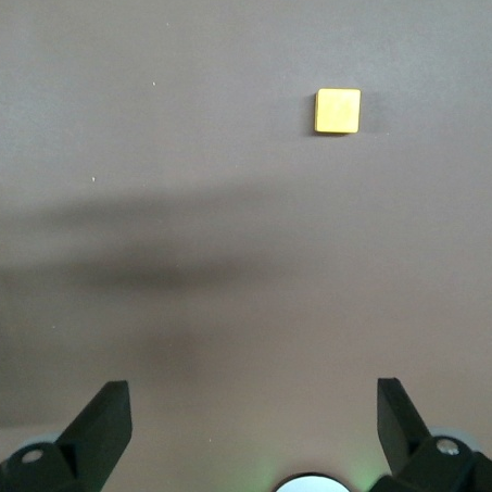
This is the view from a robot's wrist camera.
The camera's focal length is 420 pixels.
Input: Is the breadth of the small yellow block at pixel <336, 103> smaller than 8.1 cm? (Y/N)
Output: Y
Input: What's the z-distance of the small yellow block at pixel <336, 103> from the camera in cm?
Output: about 51.1 cm
